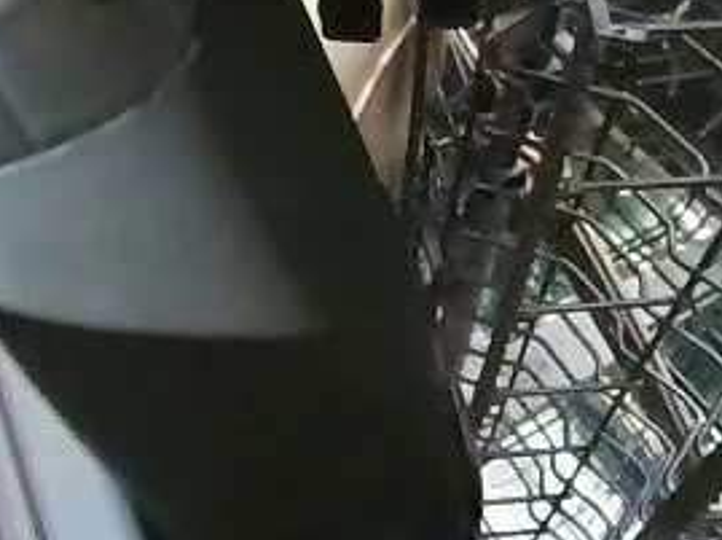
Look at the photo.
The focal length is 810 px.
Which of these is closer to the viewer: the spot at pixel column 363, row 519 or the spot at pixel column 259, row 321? That would be the spot at pixel column 259, row 321.
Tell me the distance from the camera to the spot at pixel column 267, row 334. Close to 0.063 m.
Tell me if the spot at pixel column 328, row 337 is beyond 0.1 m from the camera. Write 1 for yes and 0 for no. 0
